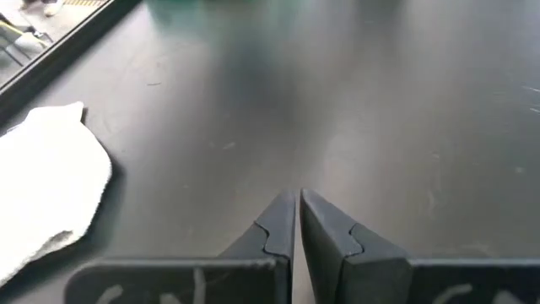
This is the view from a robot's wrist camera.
Report the depth value at the spot at <398, 231>. A rough figure will do.

17 cm

Report the depth value at the spot at <184, 188>. A rough figure will do.

22 cm

Report the depth value at the spot at <248, 137>. A rough figure will do.

24 cm

